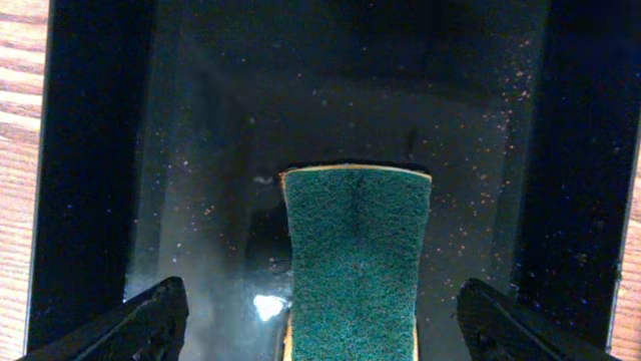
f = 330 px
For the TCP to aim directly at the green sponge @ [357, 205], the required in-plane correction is 1.5 cm right and 0.3 cm up.
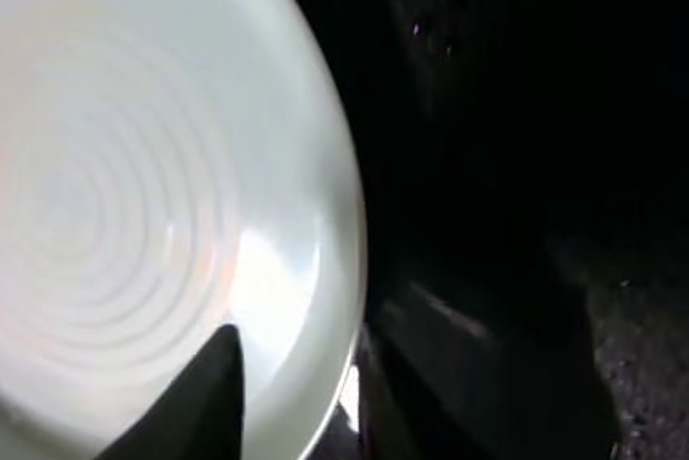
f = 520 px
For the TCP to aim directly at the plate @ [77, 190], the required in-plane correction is 6.2 cm left and 0.7 cm up.
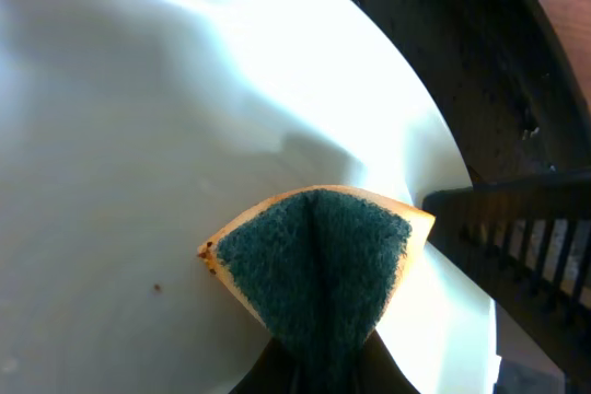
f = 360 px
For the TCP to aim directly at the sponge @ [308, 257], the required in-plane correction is 0.2 cm left and 2.7 cm up.
